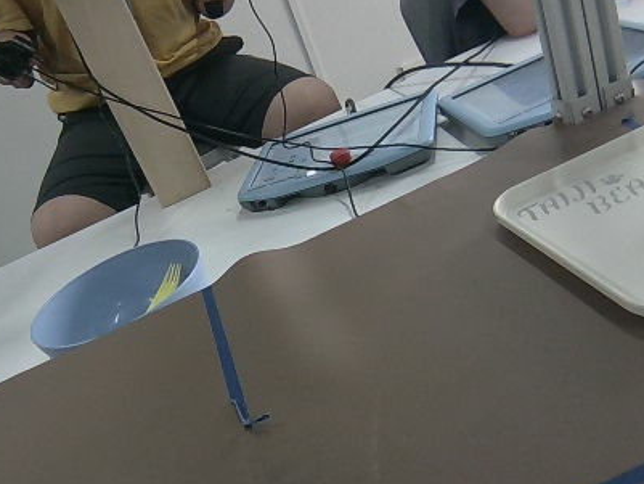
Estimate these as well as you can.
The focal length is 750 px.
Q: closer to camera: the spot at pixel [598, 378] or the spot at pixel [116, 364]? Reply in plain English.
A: the spot at pixel [598, 378]
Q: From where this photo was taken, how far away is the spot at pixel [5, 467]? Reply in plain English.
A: 21.5 inches, roughly.
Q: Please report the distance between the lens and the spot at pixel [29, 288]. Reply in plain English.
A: That's 45.8 inches.
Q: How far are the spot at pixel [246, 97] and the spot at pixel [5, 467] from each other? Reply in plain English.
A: They're about 41.8 inches apart.
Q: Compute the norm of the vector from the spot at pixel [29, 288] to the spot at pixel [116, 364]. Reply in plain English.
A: Close to 24.1 inches.
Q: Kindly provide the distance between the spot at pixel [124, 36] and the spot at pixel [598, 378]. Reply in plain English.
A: Straight line: 37.8 inches.
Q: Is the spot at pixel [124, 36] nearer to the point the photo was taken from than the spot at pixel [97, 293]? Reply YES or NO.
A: NO
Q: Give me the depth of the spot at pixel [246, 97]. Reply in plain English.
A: The spot at pixel [246, 97] sits about 59.1 inches away.
